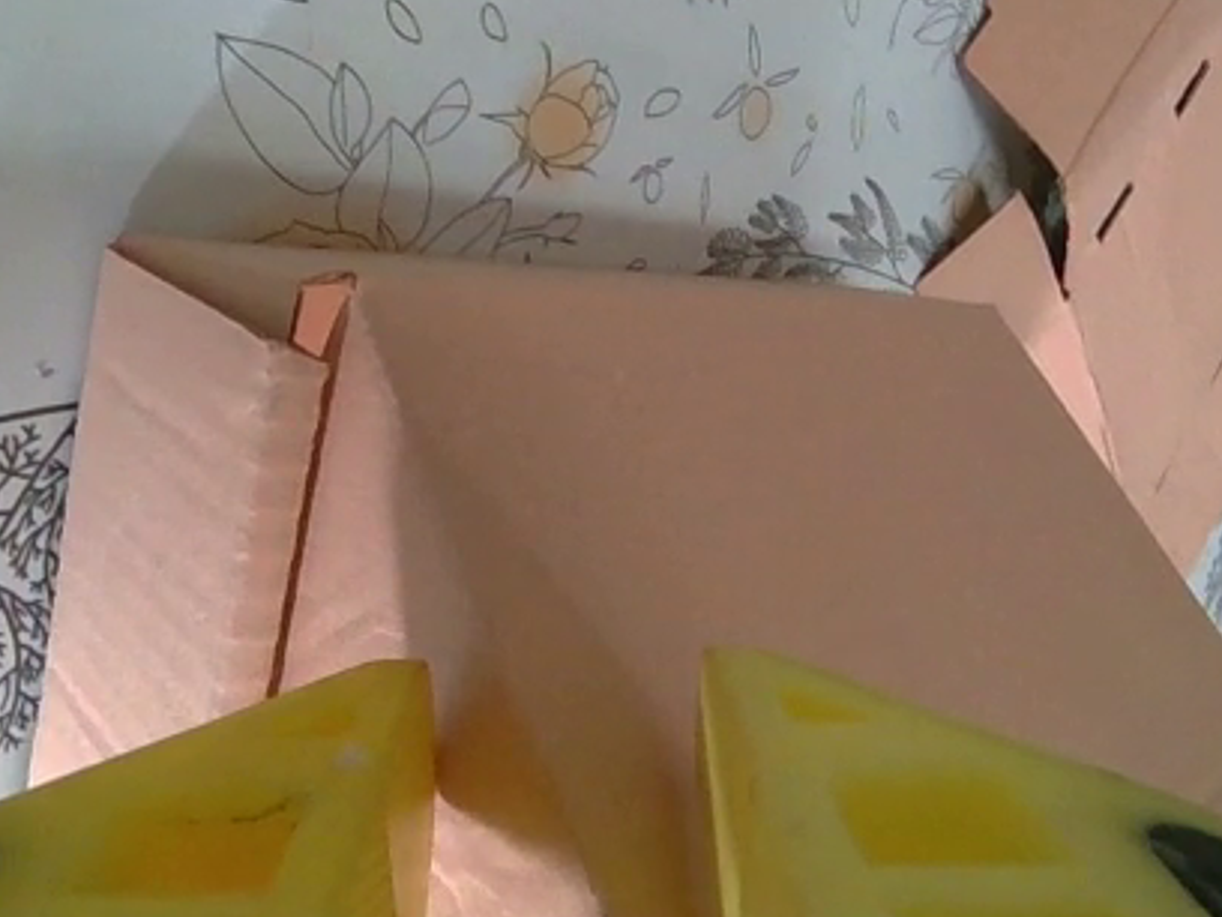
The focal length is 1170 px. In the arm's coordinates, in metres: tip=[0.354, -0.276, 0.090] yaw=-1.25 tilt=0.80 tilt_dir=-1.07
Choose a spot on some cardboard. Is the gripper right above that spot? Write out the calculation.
Cardboard: at (567, 492)
Going straight down, the gripper lands at: (568, 713)
Error right in the image ≈ 0.015 m
Error up in the image ≈ 0.009 m
Image right, in the arm's axes = (cos(yaw), sin(yaw)) = (cos(-1.25), sin(-1.25)) = (0.315, -0.949)
Image up, in the arm's axes = (-sin(yaw), cos(yaw)) = (0.949, 0.315)
Move = error right × image right + error up × image up = 0.015 × (0.315, -0.949) + 0.009 × (0.949, 0.315) = (0.013, -0.011) m
Goal = tip + move = (0.354, -0.276) + (0.013, -0.011) = (0.367, -0.287) m
Distance to move = √(0.013² + (-0.011)²) = 0.017 m
Lined up (within 0.02 m)? 0.017 < 0.02, so yes
